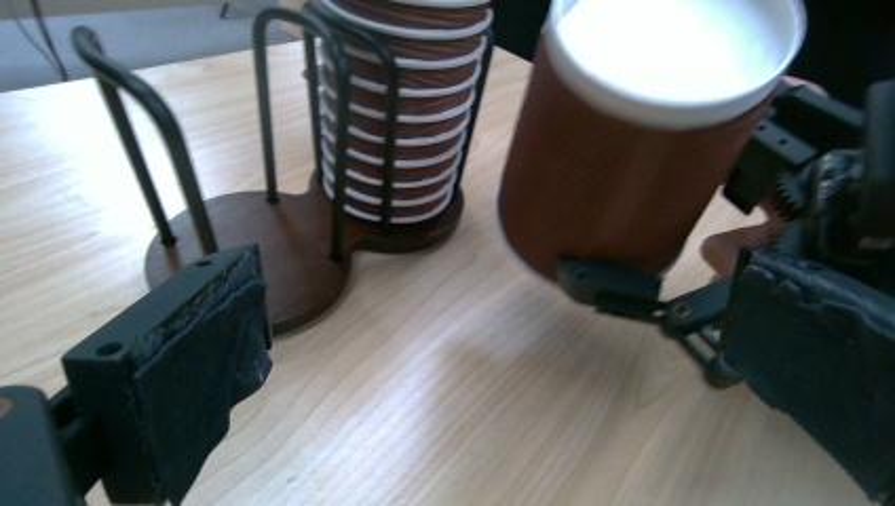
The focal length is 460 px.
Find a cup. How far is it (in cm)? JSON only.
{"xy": [657, 72], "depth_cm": 13.4}
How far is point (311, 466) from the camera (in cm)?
19.1
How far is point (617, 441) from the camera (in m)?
0.22
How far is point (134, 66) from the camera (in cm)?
166.6
